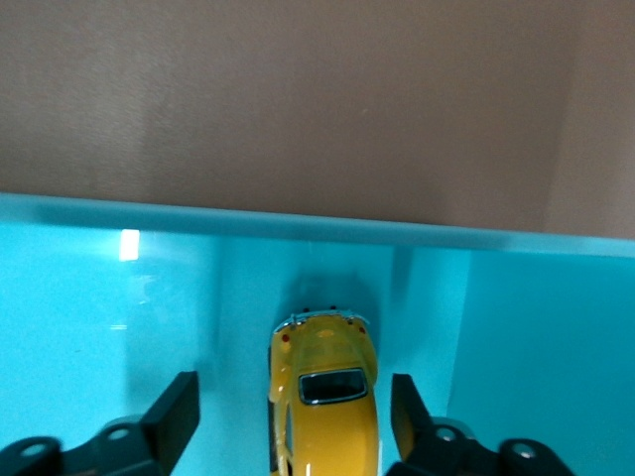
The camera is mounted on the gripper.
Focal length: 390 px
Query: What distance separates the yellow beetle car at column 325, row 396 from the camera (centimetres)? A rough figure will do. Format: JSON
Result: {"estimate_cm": 14}
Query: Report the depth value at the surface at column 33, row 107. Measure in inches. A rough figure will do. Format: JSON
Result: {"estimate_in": 5}
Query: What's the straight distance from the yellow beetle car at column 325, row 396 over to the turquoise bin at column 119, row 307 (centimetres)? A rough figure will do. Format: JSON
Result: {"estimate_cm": 9}
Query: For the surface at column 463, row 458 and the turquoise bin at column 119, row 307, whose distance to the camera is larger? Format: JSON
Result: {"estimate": "turquoise bin at column 119, row 307"}
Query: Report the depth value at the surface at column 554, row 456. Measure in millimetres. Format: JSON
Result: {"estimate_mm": 98}
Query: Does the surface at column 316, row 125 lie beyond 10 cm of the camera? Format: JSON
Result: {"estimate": true}
